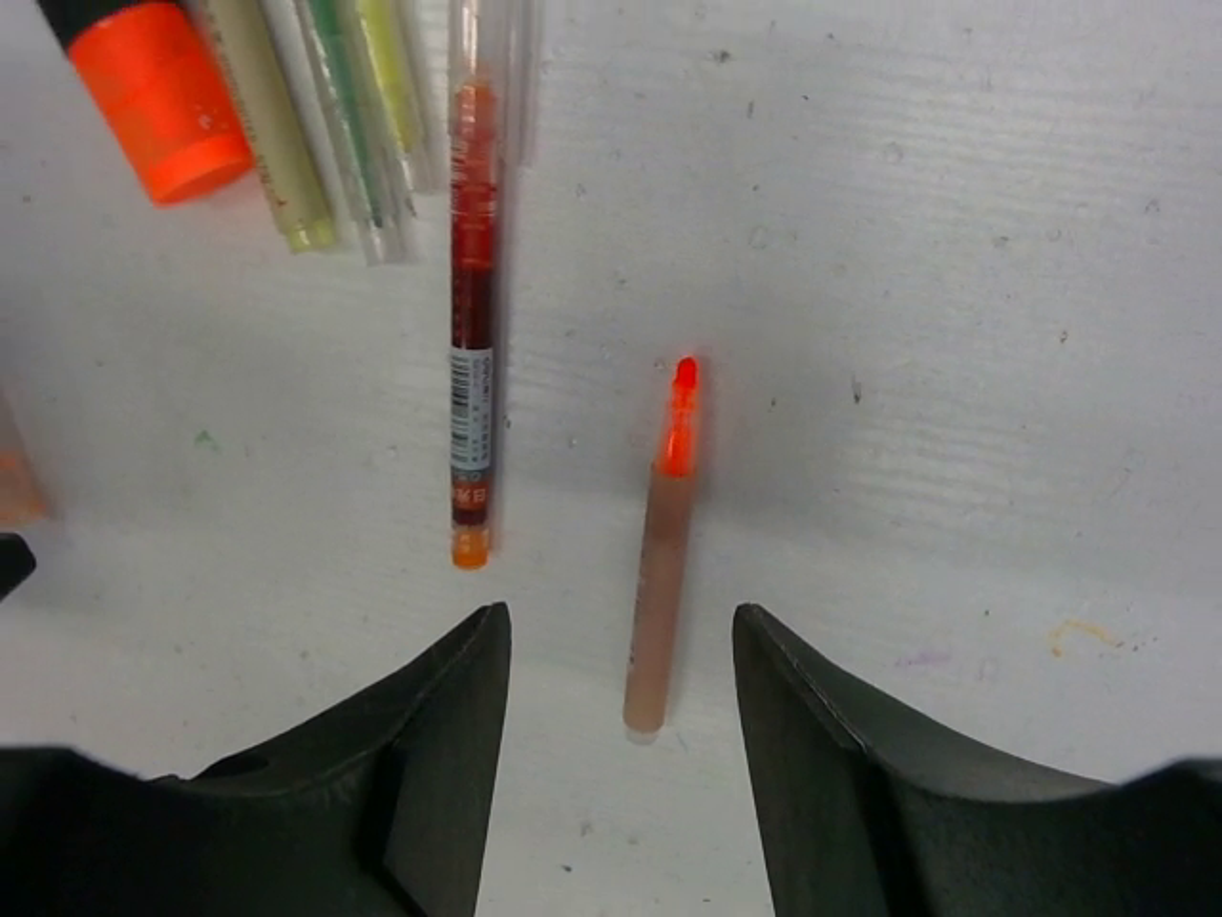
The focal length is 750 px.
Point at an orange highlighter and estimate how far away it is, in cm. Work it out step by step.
Location: (146, 67)
Edge pixels: (101, 111), (207, 50)
Size in pixels = √((207 - 101)² + (111 - 50)²) = 122 px
Real size ≈ 2.5 cm
Depth = focal length × real size / size in pixels = 750 × 2.5 / 122 = 15.4 cm
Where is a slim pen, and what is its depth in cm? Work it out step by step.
Location: (264, 96)
Edge pixels: (245, 130), (294, 113)
Size in pixels = √((294 - 245)² + (130 - 113)²) = 52 px
Real size ≈ 1.1 cm
Depth = focal length × real size / size in pixels = 750 × 1.1 / 52 = 15.9 cm
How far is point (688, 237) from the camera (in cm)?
15.8
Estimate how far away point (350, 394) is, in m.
0.187
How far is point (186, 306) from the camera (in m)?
0.185
